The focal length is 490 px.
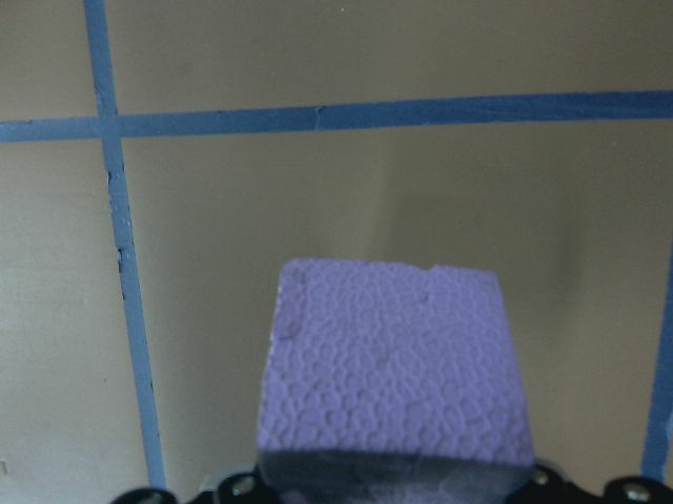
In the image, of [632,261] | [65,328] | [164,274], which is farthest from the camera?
[65,328]

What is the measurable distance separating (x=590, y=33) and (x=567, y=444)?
0.532 ft

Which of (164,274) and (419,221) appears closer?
(419,221)

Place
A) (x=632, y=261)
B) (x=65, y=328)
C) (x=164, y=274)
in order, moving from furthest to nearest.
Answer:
(x=65, y=328)
(x=164, y=274)
(x=632, y=261)

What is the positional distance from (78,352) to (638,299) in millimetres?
257

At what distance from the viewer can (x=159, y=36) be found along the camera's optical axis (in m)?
0.197

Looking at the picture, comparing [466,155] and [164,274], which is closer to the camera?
[466,155]

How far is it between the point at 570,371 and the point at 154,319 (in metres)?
0.186

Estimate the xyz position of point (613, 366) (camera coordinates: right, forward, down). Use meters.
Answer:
(0.108, 0.193, 0.046)

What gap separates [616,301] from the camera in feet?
0.611

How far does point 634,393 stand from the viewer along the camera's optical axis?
194mm

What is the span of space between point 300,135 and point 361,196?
3.5 centimetres

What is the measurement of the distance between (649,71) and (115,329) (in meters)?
0.250

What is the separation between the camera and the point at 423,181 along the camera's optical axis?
190 millimetres

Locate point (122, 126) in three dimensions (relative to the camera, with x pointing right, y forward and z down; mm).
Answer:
(-94, 210, -54)

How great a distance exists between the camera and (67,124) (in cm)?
21.6

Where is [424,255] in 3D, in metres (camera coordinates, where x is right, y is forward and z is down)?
(0.034, 0.197, 0.002)

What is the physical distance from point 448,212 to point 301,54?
0.275 ft

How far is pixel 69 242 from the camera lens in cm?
23.2

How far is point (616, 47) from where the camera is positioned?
0.544 ft

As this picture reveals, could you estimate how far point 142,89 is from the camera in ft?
0.671

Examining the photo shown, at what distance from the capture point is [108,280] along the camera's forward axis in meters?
0.233
